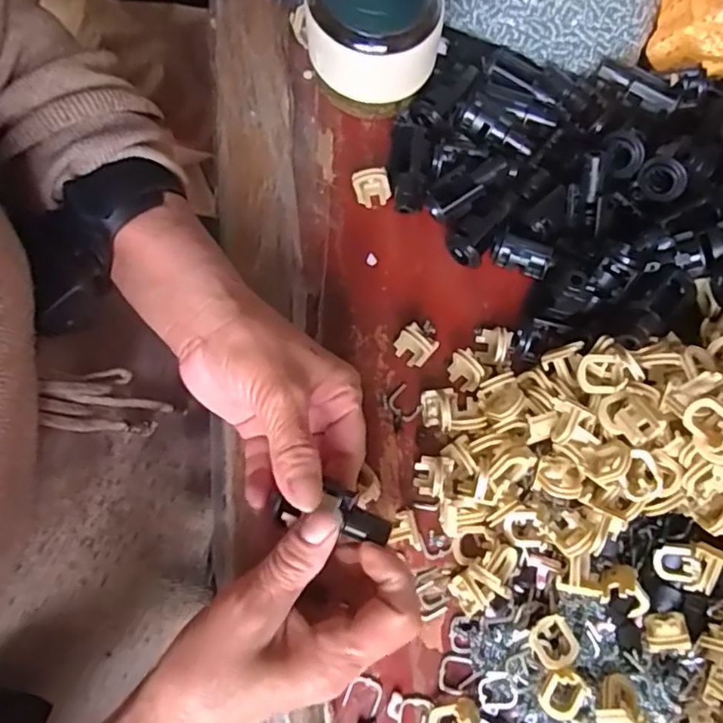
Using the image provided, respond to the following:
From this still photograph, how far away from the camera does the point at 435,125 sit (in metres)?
0.37

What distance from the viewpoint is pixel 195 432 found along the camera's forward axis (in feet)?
1.27

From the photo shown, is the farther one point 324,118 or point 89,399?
point 324,118

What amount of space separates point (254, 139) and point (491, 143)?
0.480 ft

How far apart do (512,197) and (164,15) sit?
1.460 ft

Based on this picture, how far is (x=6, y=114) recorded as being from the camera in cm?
29.3

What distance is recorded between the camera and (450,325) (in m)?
0.36

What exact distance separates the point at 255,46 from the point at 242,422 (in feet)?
0.78

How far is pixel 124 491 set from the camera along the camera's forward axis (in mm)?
339

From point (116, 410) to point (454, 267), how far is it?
0.21m

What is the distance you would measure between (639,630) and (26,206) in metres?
0.39

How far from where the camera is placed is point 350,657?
0.24 m

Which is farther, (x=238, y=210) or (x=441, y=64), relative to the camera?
(x=441, y=64)

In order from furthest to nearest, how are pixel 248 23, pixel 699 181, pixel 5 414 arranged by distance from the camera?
1. pixel 248 23
2. pixel 699 181
3. pixel 5 414

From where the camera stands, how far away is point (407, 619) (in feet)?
0.80

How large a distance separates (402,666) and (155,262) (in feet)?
0.81

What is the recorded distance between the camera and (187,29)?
0.61 m

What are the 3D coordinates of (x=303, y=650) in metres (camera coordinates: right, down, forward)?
(-0.021, 0.112, 0.241)

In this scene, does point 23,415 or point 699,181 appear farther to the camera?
point 699,181

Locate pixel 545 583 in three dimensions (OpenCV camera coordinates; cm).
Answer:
(10.1, 12.0, 32.2)

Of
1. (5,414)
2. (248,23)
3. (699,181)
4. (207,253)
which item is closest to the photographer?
(5,414)

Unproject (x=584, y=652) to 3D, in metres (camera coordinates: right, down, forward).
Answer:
(0.121, 0.156, 0.317)

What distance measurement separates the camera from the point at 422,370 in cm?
36.0
